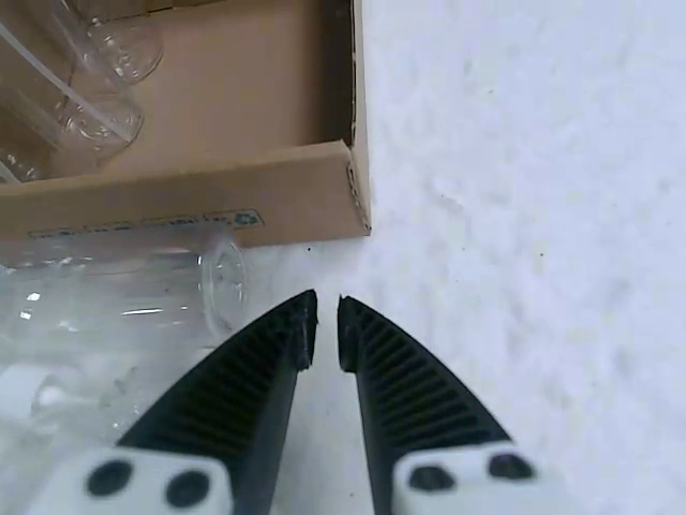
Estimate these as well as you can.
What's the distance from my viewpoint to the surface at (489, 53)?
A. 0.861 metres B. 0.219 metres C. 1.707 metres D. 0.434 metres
B
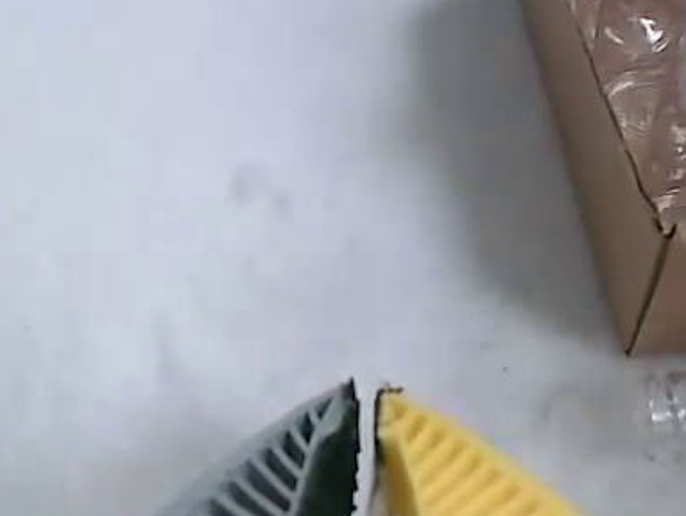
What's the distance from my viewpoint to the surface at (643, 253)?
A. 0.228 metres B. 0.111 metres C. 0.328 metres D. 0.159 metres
D
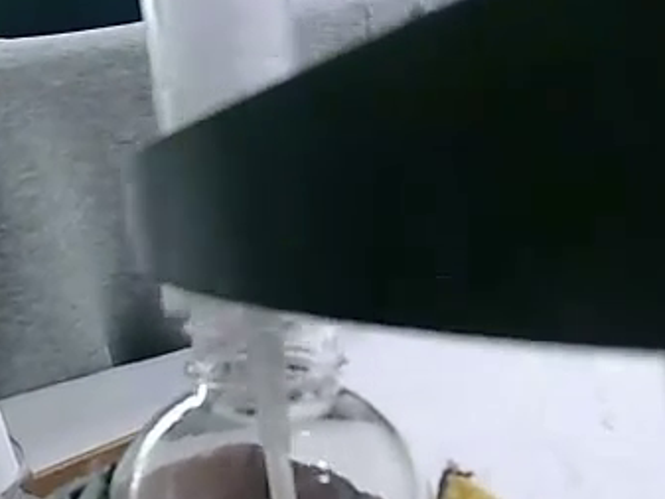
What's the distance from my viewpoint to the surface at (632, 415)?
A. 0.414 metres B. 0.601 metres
A
